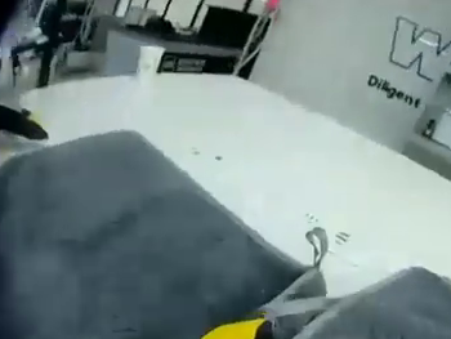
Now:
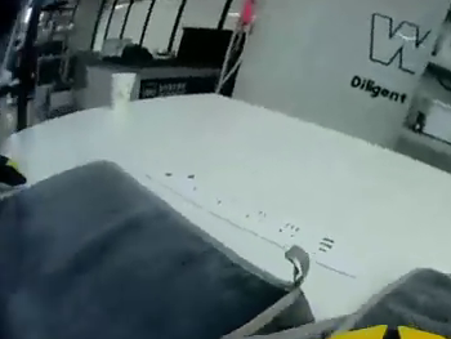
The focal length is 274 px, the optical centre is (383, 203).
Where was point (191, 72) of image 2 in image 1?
[210, 51]
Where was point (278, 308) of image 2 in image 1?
[302, 282]
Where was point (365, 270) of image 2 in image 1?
[370, 263]
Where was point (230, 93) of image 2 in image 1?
[247, 76]
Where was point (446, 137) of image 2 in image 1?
out of view
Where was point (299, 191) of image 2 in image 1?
[315, 184]
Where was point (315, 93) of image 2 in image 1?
[331, 87]
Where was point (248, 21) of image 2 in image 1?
[274, 7]
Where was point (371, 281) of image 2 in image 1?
[375, 274]
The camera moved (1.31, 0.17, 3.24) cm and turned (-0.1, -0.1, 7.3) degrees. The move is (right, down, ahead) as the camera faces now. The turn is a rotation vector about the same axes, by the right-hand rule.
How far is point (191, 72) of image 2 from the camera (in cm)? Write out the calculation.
Same point in image 1: (210, 51)
Lens distortion: too large to triangulate
Depth by eye ≈ 171.9 cm
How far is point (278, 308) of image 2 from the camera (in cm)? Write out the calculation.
Same point in image 1: (302, 282)
Lens distortion: too large to triangulate
Depth by eye ≈ 16.1 cm
